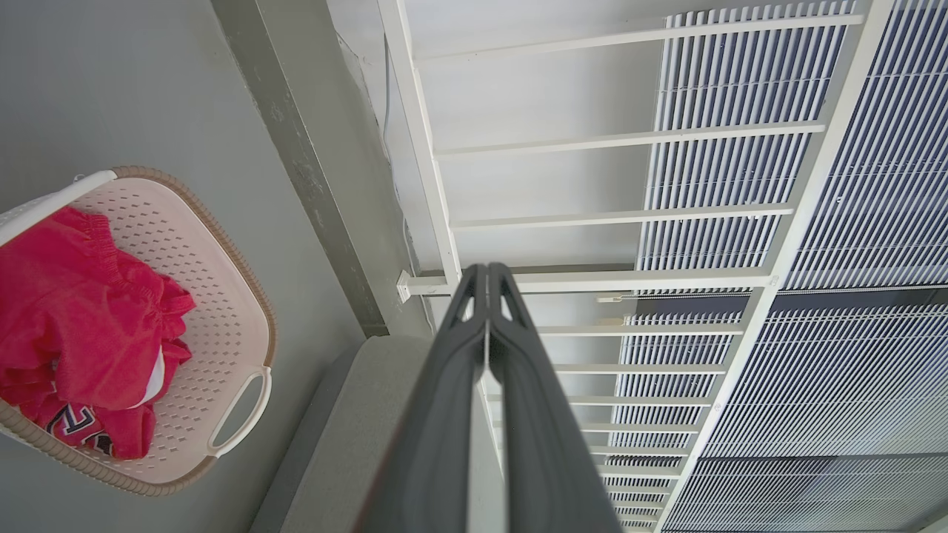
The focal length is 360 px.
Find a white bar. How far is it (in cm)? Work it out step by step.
Position in the image: (808, 126)
Edge pixels: (434, 154), (824, 125)
Apparent span = √((824 - 434)² + (154 - 125)²) = 391 px
Real span ≈ 76.9 cm
Depth = focal length × real span / apparent span = 360 × 76.9 / 391 = 70.8 cm
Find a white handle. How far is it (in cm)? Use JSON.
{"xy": [215, 450], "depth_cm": 36.4}
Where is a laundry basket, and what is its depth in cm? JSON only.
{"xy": [166, 230], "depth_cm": 37.6}
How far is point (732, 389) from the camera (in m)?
1.080
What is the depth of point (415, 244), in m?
1.181
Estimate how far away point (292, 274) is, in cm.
70.3
